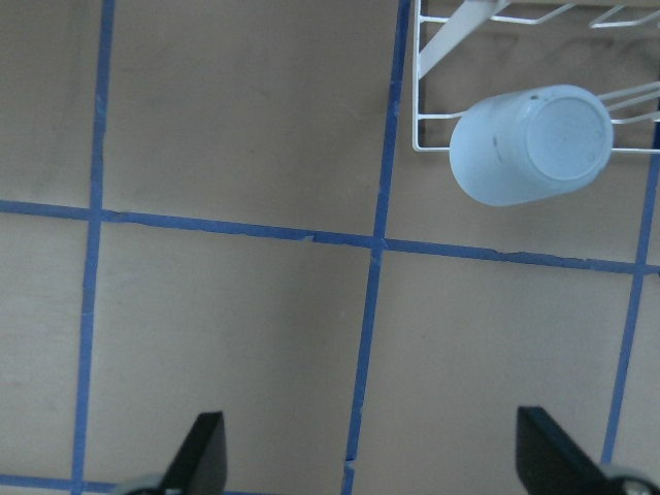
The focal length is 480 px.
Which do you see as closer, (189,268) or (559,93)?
(559,93)

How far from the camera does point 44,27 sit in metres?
0.381

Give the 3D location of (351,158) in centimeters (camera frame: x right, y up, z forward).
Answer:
(1.6, 7.5, 40.5)

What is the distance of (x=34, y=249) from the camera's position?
399 millimetres

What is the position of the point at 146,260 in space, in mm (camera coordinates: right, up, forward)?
(-156, -11, 405)

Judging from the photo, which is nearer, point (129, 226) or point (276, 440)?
point (129, 226)

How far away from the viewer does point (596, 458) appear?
44.7 centimetres

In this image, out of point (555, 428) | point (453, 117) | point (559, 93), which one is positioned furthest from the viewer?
point (453, 117)

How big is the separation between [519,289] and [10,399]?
0.454 m

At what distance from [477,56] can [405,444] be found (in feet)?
1.134

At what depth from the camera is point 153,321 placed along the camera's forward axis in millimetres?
411

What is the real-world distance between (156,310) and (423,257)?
0.234 metres

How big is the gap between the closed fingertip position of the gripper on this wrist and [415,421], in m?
0.298

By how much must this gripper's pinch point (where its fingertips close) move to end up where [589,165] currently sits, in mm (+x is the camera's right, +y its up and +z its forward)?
(125, 101, 95)

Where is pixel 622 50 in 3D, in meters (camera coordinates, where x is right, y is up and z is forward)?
(0.247, 0.168, 0.406)

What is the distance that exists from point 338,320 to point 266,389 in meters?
0.089

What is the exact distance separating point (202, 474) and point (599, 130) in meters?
0.250

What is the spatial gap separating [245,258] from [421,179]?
16.4 centimetres

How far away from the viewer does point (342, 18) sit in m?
0.392

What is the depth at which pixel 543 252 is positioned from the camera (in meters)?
0.423

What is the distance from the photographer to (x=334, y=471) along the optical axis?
0.435 meters

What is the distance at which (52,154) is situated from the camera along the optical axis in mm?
392

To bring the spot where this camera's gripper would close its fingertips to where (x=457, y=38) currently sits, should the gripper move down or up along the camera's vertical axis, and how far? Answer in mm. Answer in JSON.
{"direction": "up", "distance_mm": 186}

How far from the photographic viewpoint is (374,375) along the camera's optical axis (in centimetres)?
42.7

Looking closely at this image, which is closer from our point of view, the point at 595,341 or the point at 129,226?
the point at 129,226

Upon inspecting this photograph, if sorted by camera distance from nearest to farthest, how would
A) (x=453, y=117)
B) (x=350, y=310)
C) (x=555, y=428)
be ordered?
(x=555, y=428) < (x=453, y=117) < (x=350, y=310)

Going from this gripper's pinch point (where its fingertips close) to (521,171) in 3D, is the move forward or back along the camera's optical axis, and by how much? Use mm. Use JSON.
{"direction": "forward", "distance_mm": 98}
